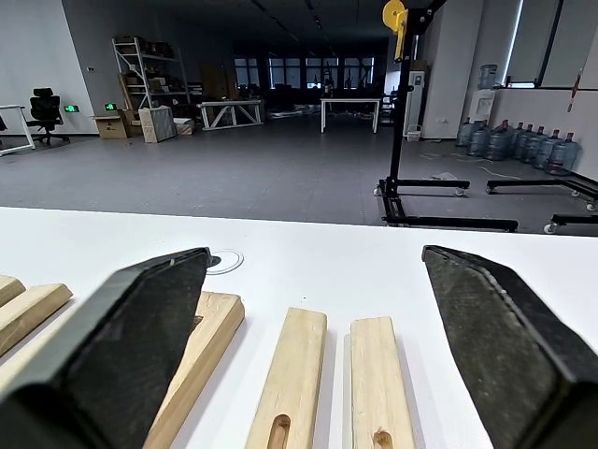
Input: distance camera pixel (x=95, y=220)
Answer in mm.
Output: Its depth is about 491mm.
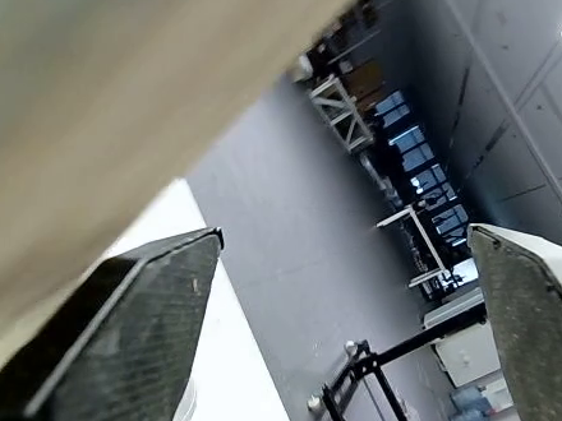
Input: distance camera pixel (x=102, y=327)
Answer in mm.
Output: Its depth is about 61mm.
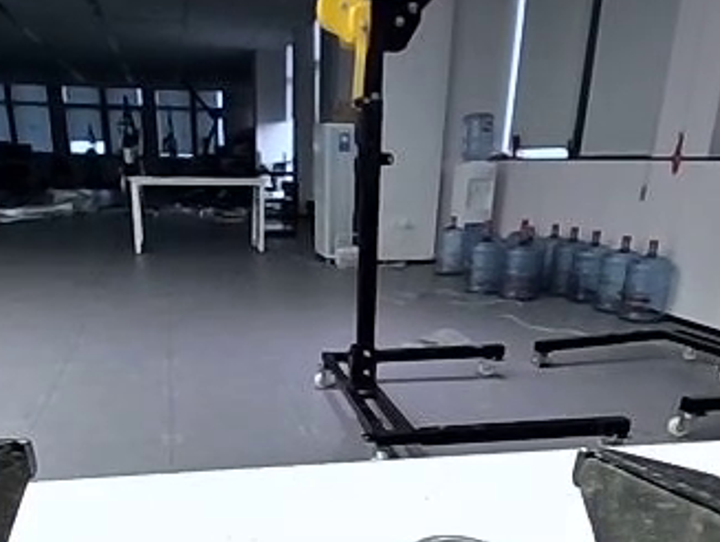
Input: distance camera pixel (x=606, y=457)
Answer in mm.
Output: Its depth is about 88mm.
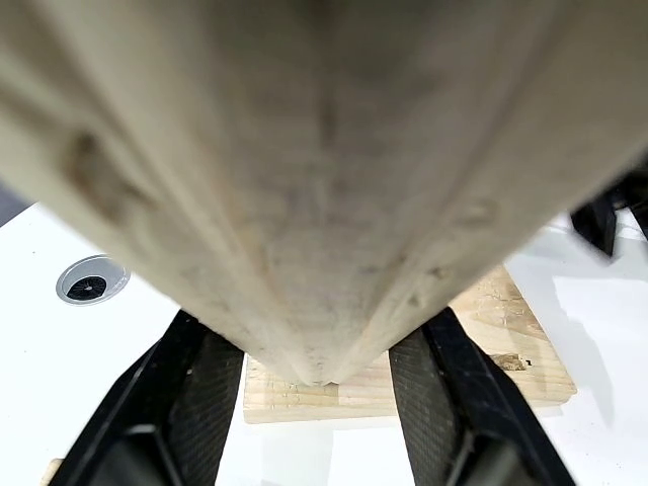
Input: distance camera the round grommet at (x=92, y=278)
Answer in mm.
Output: Its depth is about 257mm.
